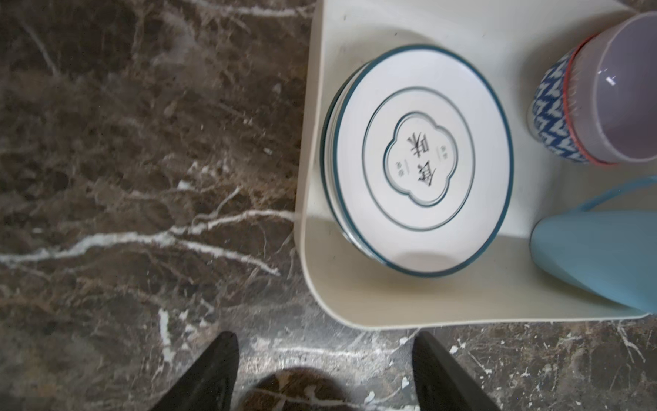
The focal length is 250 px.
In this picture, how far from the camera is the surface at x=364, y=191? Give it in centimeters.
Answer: ~20.7 centimeters
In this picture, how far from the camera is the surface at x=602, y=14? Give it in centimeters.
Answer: ~22.0 centimeters
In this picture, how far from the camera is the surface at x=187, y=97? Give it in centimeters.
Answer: ~19.0 centimeters
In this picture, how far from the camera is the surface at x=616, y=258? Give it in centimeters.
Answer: ~21.8 centimeters
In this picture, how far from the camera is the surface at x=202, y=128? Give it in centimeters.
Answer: ~19.4 centimeters
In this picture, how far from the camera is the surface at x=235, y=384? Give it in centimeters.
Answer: ~20.4 centimeters
